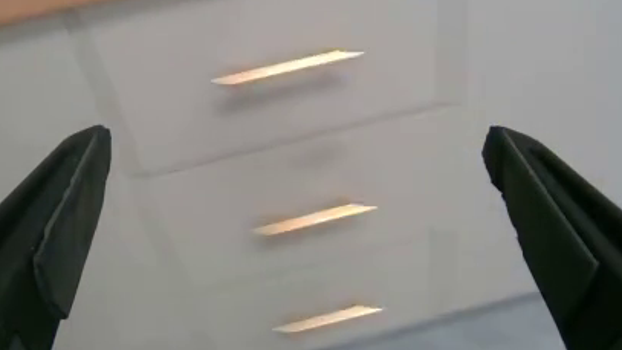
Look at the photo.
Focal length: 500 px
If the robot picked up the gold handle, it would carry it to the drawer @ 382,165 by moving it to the right in the frame.
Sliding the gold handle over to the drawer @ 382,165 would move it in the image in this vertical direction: down.
